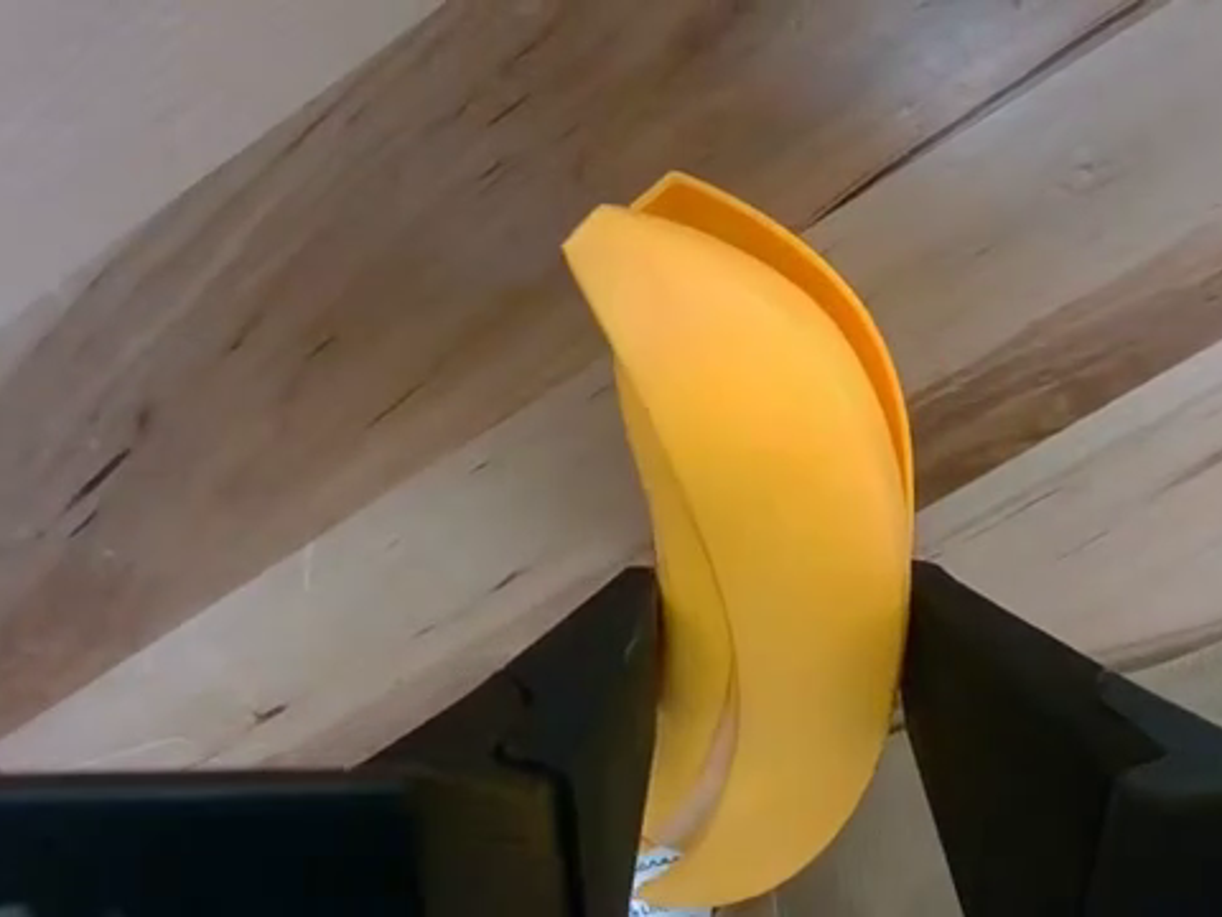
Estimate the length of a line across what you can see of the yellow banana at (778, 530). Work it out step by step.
Real size ≈ 3.1 cm
Endpoints: (654, 544), (912, 516)
Size in pixels = √((912 − 654)² + (544 − 516)²) = 260 px
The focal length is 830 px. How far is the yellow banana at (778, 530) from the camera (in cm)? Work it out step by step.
Distance = focal length × real size / size in pixels = 830 × 3.1 / 260 = 9.9 cm
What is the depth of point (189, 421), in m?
0.109
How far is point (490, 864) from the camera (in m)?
0.044
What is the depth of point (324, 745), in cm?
12.9
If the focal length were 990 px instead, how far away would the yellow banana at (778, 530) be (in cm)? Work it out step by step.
Distance = focal length × real size / size in pixels = 990 × 3.1 / 260 = 11.8 cm
